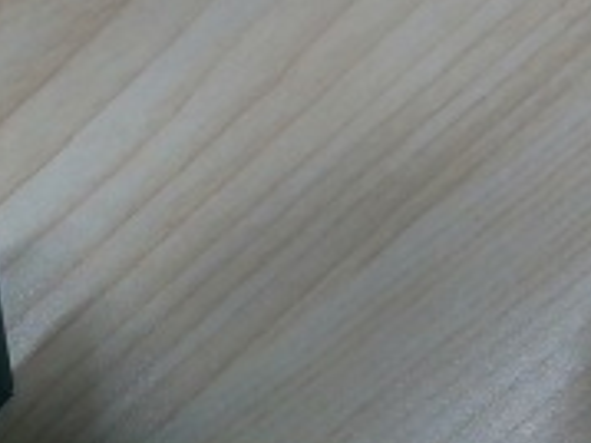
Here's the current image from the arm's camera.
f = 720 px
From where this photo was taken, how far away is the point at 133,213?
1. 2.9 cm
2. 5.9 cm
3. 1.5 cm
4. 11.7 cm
4
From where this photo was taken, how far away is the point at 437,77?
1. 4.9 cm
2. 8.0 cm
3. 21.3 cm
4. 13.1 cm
4
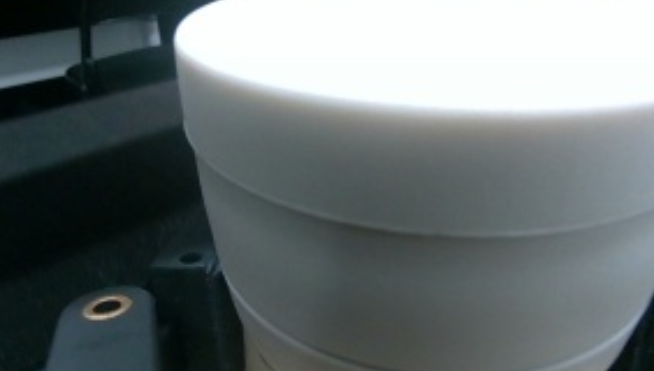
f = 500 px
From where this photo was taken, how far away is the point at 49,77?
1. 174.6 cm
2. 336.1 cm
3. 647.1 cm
1
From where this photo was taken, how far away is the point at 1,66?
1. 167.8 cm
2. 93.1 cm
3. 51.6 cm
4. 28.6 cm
1
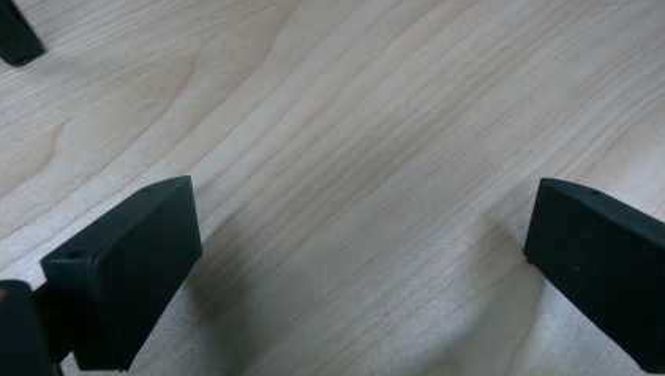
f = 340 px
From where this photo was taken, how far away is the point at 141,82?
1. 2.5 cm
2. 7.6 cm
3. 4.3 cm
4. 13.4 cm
4
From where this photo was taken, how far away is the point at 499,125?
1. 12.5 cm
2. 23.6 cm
1
